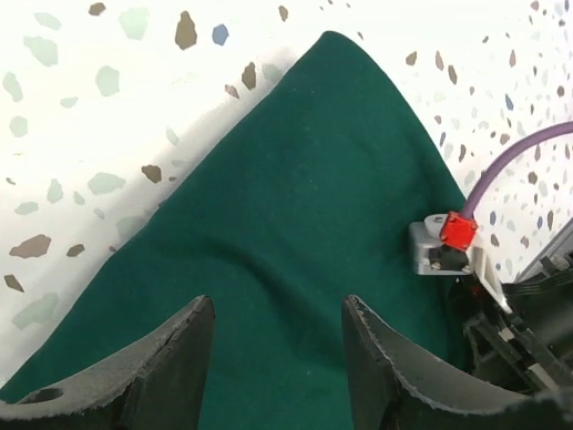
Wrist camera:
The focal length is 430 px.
| viewer distance to the spot at pixel (x=226, y=406) (m) | 0.252 |
| the spot at pixel (x=175, y=14) observed depth (m) | 0.297 |
| viewer distance to the spot at pixel (x=545, y=247) (m) | 0.542 |
| the spot at pixel (x=235, y=163) depth (m) | 0.262 |
| Distance (the spot at pixel (x=341, y=116), the spot at pixel (x=313, y=306)) (m) | 0.125 |
| the spot at pixel (x=313, y=306) observed depth (m) | 0.272 |
| estimated depth of the spot at pixel (x=85, y=264) (m) | 0.265 |
| the spot at pixel (x=341, y=116) depth (from camera) (m) | 0.288 |
